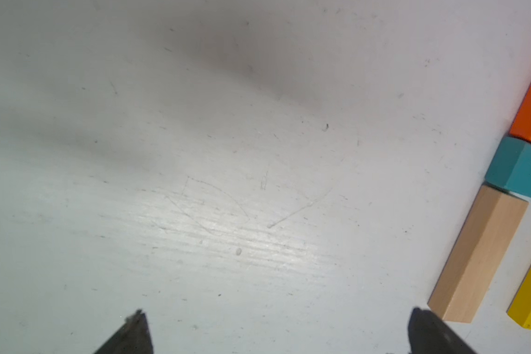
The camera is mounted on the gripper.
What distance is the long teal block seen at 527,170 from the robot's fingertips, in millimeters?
Around 179 millimeters to the long teal block seen at 527,170.
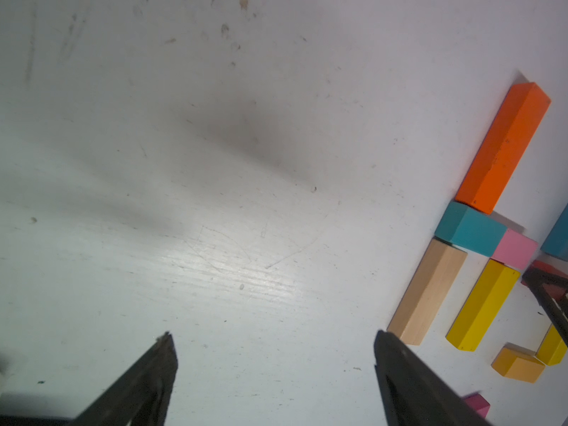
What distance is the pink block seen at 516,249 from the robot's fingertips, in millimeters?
Around 247 millimeters to the pink block seen at 516,249.
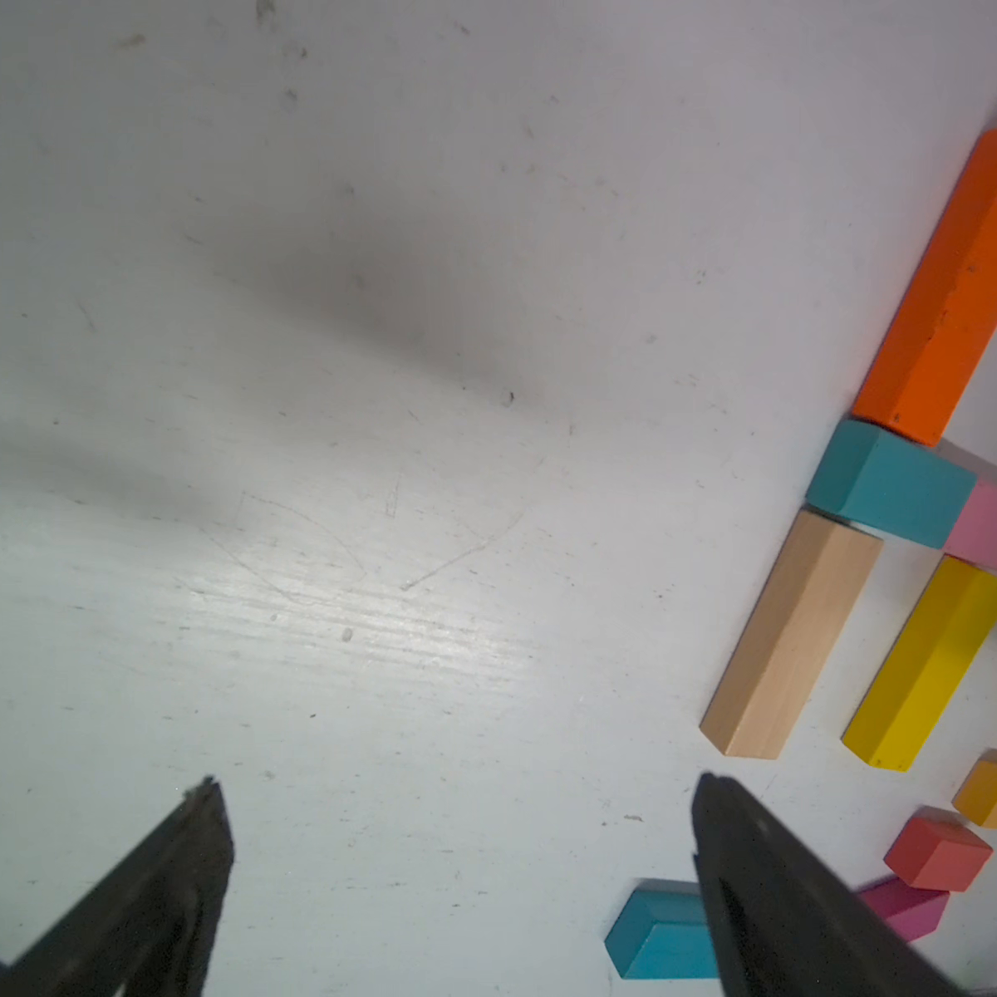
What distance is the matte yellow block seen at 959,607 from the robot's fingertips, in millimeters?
Around 241 millimeters to the matte yellow block seen at 959,607.
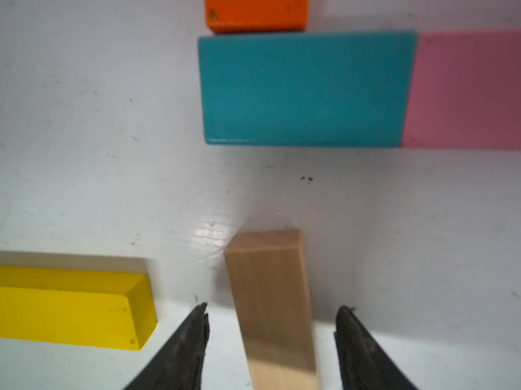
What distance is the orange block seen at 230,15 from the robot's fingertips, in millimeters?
Around 103 millimeters to the orange block seen at 230,15.
